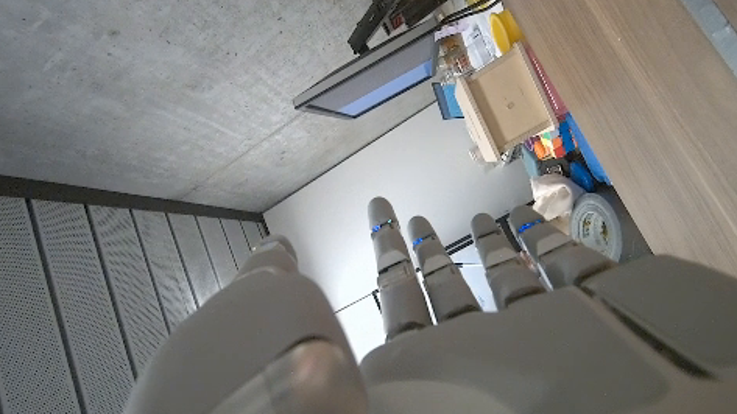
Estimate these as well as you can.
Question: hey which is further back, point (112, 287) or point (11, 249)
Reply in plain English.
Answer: Between point (112, 287) and point (11, 249), the greater distance from the camera belongs to point (112, 287).

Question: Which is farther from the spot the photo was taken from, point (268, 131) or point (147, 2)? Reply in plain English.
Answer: Of point (268, 131) and point (147, 2), the one with the larger depth is point (268, 131).

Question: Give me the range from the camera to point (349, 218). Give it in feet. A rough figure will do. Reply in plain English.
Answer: Along the camera's viewing axis, point (349, 218) is 8 ft out.

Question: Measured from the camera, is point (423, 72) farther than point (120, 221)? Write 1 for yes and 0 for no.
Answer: 0

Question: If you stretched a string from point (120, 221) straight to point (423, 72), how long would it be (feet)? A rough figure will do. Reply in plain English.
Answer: The distance separating point (120, 221) and point (423, 72) is roughly 5 ft.

